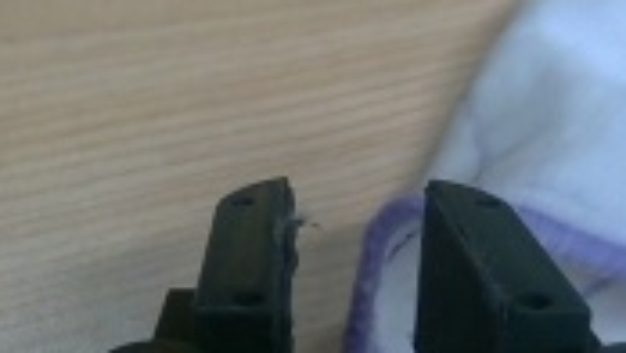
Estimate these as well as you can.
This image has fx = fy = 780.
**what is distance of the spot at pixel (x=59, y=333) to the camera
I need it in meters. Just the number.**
0.126

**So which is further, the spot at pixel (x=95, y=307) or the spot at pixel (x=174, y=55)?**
spot at pixel (x=174, y=55)

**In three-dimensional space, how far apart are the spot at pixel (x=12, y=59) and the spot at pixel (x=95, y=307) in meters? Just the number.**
0.056

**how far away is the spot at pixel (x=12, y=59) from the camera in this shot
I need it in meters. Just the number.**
0.154

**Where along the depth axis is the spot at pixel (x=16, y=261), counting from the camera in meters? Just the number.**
0.132

